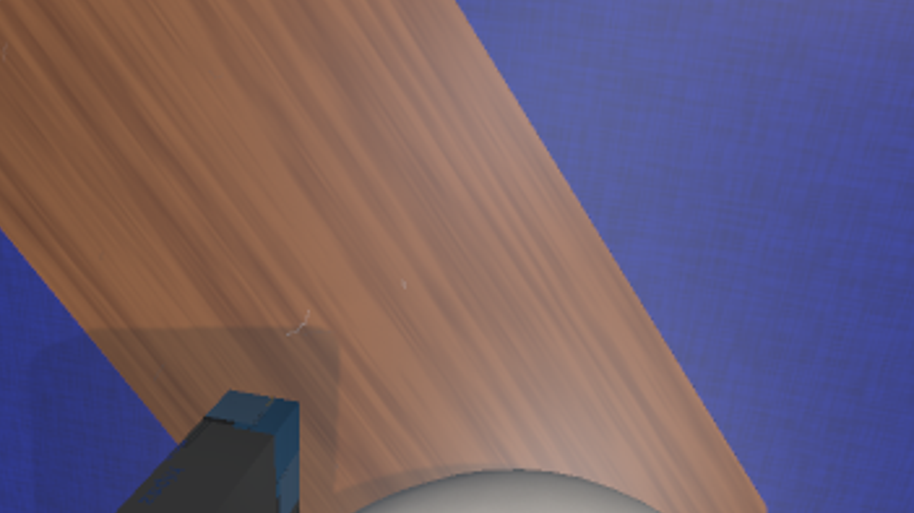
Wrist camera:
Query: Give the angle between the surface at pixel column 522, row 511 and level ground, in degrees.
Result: 76
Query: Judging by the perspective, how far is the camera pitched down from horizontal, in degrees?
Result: 65
